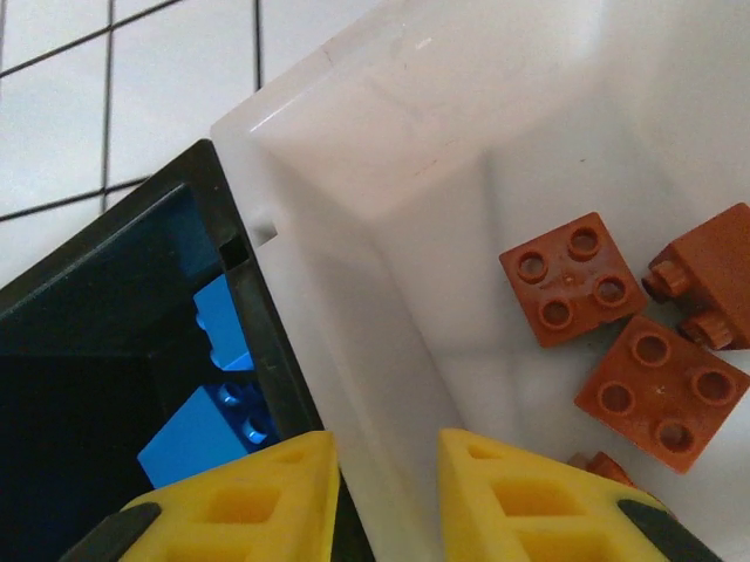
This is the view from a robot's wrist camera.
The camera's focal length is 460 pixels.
distance from the blue lego at column 217, row 319 to the orange-brown lego at column 574, row 283 is roughly 4.6 inches
The orange-brown lego at column 574, row 283 is roughly 1.2 inches across.
The blue lego at column 217, row 319 is at a depth of 6.4 inches.
